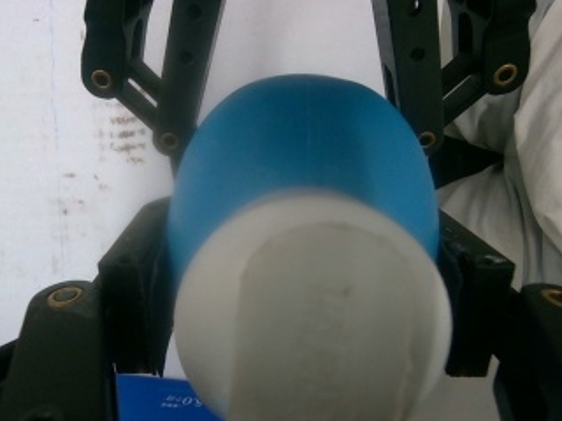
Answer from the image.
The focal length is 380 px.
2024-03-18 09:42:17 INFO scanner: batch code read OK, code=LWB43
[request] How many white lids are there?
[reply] There is one white lid.
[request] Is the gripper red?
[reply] No, it's black.
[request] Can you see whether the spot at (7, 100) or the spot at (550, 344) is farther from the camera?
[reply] Between the spot at (7, 100) and the spot at (550, 344), the greater distance from the camera belongs to the spot at (7, 100).
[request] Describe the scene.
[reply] A black gripper surrounds a blue object with a round white top, seen up close from above. It is over a white surface with some brownish marks on the left, and rumpled pale fabric lies on the right. Part of a bright blue item with white print shows at the bottom.
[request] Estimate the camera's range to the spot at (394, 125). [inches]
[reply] From the lens, the spot at (394, 125) is about 3.3 inches away.
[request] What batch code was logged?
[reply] The logged batch code is LWB43.
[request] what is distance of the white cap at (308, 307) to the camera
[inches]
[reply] The white cap at (308, 307) appears at a camera distance of 2.6 inches.
